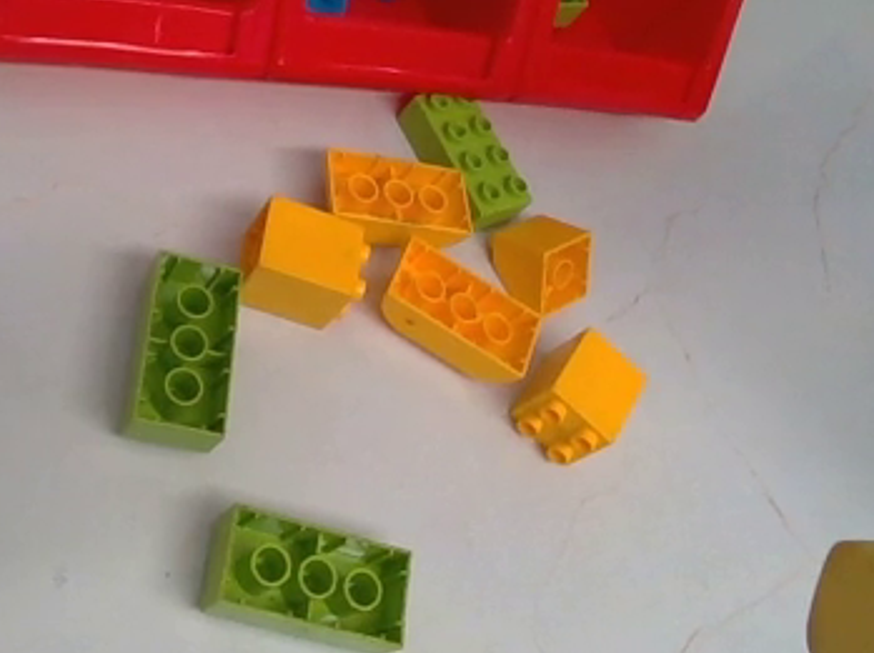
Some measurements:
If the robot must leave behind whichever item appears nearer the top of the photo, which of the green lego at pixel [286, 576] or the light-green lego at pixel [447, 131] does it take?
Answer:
the green lego
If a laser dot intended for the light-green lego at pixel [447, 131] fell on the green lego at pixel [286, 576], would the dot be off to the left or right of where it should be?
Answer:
left
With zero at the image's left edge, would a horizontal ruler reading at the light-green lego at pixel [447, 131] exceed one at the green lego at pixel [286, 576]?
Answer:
yes
